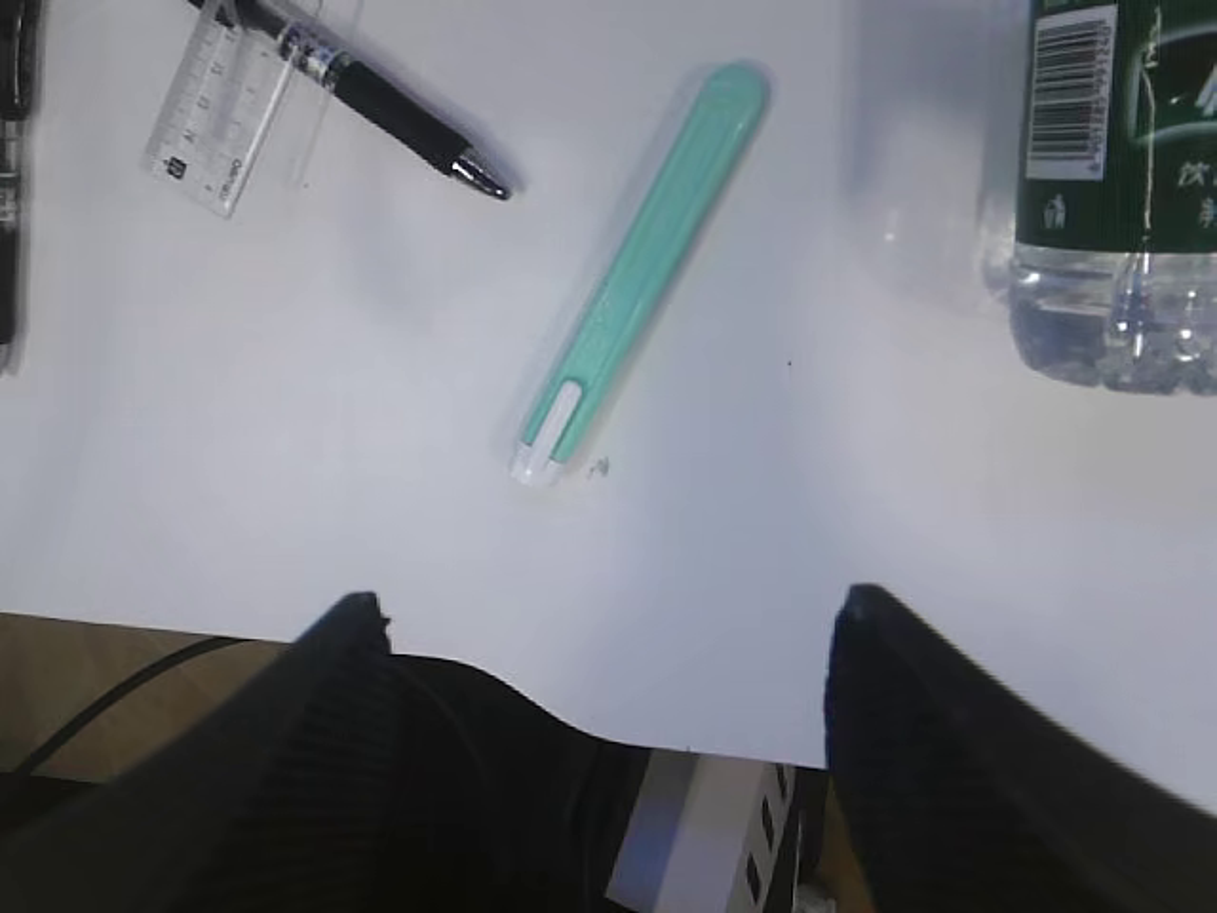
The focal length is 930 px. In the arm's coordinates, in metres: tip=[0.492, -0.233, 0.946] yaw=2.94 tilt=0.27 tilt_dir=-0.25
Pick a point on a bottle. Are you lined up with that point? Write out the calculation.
Bottle: pixel (1113, 284)
Where the gripper would land: (742, 298)
Offset right in the image ≈ 0.077 m
Offset up in the image ≈ 0.024 m
Image right, in the arm's axes = (cos(yaw), sin(yaw)) = (cos(2.94), sin(2.94)) = (-0.980, 0.200)
Image up, in the arm's axes = (-sin(yaw), cos(yaw)) = (-0.200, -0.980)
Move = offset right · image right + offset up · image up = 0.077 · (-0.980, 0.200) + 0.024 · (-0.200, -0.980) = (-0.080, -0.008) m
Goal = tip + move = (0.492, -0.233) + (-0.080, -0.008) = (0.412, -0.241) m
Length of the move = √((-0.080)² + (-0.008)²) = 0.080 m
Lined up (within 0.02 m)? 0.080 ≥ 0.02, so no
